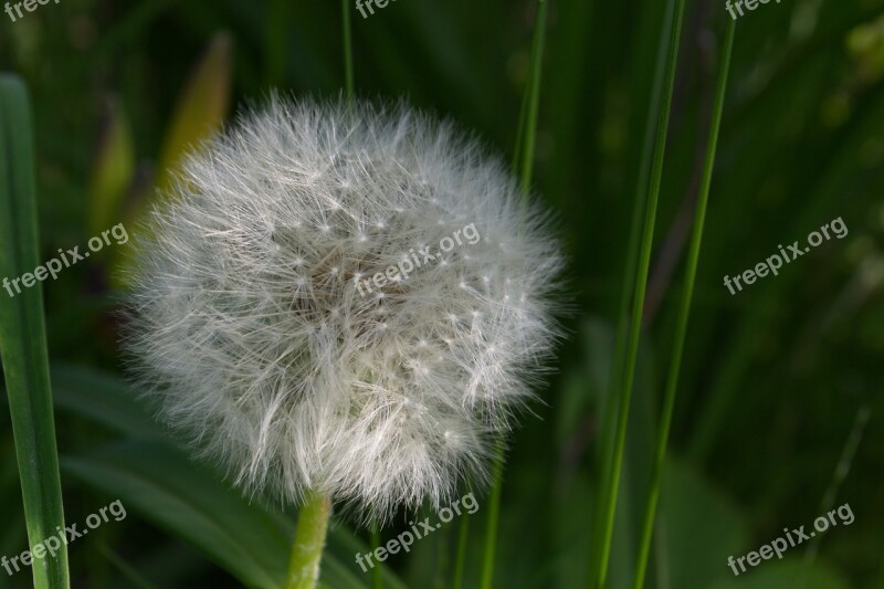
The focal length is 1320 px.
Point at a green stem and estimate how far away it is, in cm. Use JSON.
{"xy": [685, 307], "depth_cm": 13.4}
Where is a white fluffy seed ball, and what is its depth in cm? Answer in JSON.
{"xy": [329, 330], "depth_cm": 13.3}
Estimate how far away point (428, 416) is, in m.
0.14
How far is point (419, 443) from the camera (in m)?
0.14
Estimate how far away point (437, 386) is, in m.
0.14
